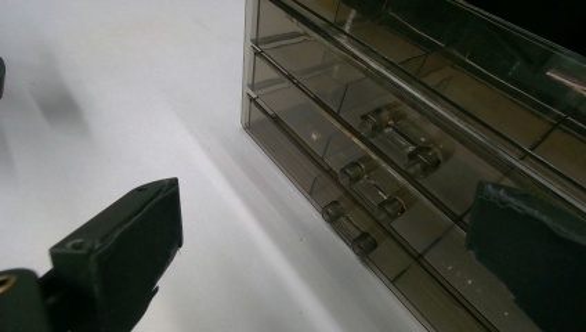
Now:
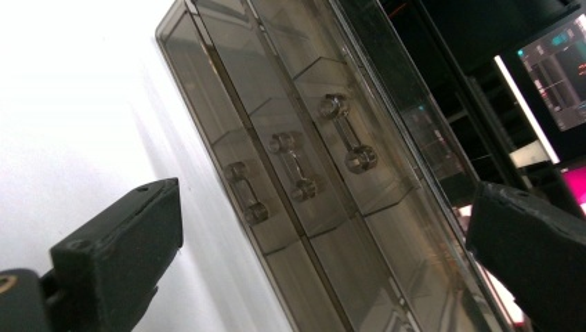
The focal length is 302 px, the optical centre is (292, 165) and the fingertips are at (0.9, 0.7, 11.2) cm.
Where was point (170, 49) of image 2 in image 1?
[254, 131]
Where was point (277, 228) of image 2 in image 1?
[391, 254]
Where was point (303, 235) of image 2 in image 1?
[416, 255]
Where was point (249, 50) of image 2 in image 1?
[296, 104]
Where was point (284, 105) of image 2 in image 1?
[344, 139]
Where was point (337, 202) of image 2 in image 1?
[434, 210]
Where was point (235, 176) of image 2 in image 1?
[331, 215]
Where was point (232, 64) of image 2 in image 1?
[293, 122]
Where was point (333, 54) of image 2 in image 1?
[359, 73]
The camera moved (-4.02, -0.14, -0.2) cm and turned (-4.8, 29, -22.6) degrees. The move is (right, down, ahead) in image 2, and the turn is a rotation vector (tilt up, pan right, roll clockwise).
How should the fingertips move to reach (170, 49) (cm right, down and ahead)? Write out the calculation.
Match in image 1: (254, 131)
Lens distortion: small
With the camera's turn undone = (254, 131) rotated by (4.8, -29, 22.6) degrees = (102, 46)
Parallax in x = 102 − 170 = -68 px
Pixels from centre = 102 − 292 = -190 px
Depth = (focal length × move right − pixels from centre × move ahead) / parallax = (302 × (-4.02) − (-190) × (-0.2)) / (-68) = (-1214.04 − 38) / (-68) = -1252.04 / (-68) = 18.4 cm
Right of the camera = (x − centre x) × depth / focal length = (170 − 292) × 18.4 / 302 = -7.4 cm
Down from the camera = (y − centre y) × depth / focal length = (49 − 165) × 18.4 / 302 = -7.1 cm
From the fingertips = (right, down, depth) − fingertips = (-7.4, -7.1, 18.4) − (0.9, 0.7, 11.2) = (-8.3, -7.8, 7.2) cm
Would closing now pinch that exact spot? no
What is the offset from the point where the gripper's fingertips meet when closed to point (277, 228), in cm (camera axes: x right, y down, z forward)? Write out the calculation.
Match in image 1: (391, 254)
Lens distortion: small
With the camera's turn undone = (391, 254) rotated by (4.8, -29, 22.6) degrees = (202, 227)
Parallax in x = 202 − 277 = -75 px
Pixels from centre = 202 − 292 = -90 px
Depth = (focal length × move right − pixels from centre × move ahead) / parallax = (302 × (-4.02) − (-90) × (-0.2)) / (-75) = (-1214.04 − 18) / (-75) = -1232.04 / (-75) = 16.4 cm
Right of the camera = (x − centre x) × depth / focal length = (277 − 292) × 16.4 / 302 = -0.8 cm
Down from the camera = (y − centre y) × depth / focal length = (228 − 165) × 16.4 / 302 = 3.4 cm
From the fingertips = (right, down, depth) − fingertips = (-0.8, 3.4, 16.4) − (0.9, 0.7, 11.2) = (-1.7, 2.7, 5.2) cm
Would closing now pinch that exact spot? no
